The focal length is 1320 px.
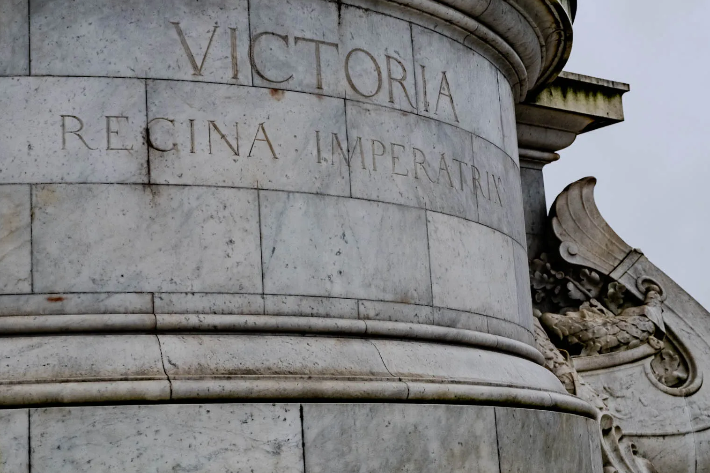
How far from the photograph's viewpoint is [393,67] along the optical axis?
31.8ft

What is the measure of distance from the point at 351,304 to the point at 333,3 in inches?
88.4

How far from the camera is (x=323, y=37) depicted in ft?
30.7

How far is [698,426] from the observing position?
1217 cm

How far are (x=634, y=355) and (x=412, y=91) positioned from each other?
407 centimetres

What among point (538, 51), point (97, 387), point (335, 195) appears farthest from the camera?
point (538, 51)

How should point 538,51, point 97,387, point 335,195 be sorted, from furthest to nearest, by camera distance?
point 538,51
point 335,195
point 97,387

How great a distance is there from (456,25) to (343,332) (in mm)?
2944

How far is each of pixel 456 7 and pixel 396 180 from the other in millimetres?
1703

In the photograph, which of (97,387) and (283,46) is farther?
(283,46)

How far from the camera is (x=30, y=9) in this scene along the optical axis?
8.64m

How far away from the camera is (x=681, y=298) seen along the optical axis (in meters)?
13.0

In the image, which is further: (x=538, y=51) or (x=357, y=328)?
(x=538, y=51)

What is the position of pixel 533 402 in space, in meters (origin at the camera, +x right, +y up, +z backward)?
(1.26, -1.17, -9.33)

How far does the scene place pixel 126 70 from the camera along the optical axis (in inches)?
340

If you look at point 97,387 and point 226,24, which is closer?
point 97,387

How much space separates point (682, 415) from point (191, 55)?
6.07 meters

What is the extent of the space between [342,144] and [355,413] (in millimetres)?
2009

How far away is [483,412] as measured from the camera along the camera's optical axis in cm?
886

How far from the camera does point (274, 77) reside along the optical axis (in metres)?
9.03

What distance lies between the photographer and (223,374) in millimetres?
7944

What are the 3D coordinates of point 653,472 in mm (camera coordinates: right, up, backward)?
(2489, -1966, -10959)

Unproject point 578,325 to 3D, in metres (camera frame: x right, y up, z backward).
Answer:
(2.13, -0.85, -12.53)
